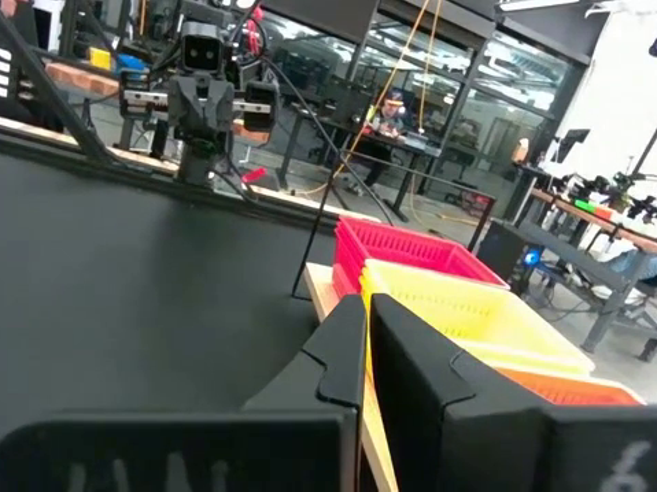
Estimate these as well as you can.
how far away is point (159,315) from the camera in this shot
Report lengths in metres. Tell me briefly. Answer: About 0.41 meters.
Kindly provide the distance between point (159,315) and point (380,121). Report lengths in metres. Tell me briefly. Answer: I'd say 3.69 meters.
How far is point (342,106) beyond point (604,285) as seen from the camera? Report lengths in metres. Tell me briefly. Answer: Point (342,106) sits 0.67 meters further back.
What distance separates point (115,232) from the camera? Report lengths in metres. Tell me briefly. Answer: Looks like 0.53 meters.
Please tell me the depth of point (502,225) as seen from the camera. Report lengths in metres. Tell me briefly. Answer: 3.52 meters or so.
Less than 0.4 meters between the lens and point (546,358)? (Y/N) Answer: Y
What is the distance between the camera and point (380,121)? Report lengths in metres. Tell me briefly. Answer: Estimated at 3.86 meters.
